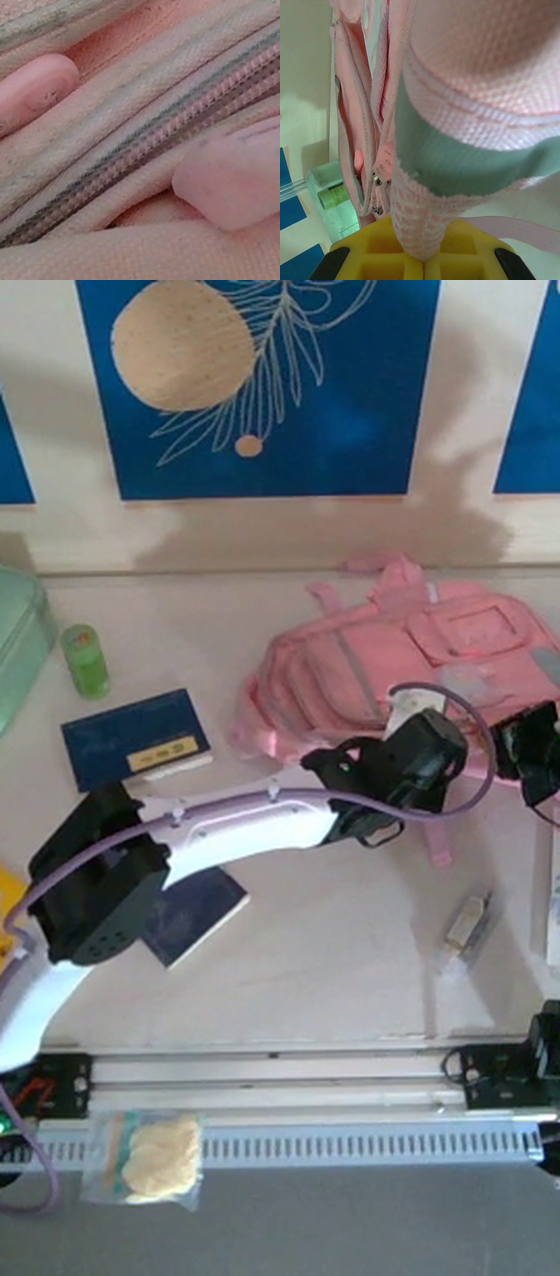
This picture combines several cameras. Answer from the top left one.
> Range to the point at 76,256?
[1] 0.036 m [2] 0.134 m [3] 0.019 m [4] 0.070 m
[4]
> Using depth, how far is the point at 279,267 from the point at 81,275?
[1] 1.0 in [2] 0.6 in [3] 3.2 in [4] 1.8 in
[1]
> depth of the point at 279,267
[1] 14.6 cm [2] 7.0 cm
[2]
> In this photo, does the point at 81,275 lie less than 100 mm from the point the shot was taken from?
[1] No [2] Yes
[2]
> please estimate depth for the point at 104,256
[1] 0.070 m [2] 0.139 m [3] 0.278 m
[1]
